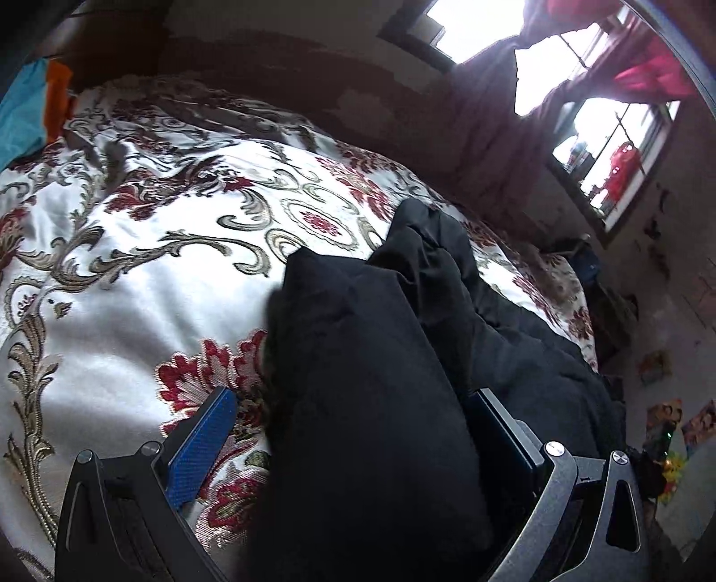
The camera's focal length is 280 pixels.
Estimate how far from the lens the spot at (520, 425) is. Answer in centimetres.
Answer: 7.7
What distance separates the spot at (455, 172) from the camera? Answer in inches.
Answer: 38.4
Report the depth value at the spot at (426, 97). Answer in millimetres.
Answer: 796
